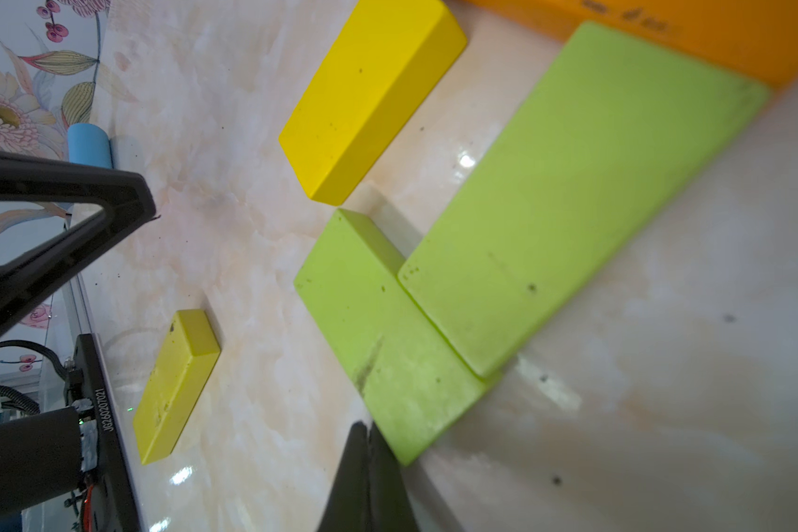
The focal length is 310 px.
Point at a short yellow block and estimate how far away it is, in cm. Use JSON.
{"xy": [400, 43], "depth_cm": 8.3}
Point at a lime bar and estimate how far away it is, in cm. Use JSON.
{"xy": [628, 115], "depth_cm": 5.3}
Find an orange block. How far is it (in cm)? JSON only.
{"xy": [719, 33], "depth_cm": 4.7}
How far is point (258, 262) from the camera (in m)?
0.143
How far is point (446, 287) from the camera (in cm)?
7.2
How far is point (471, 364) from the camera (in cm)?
6.7
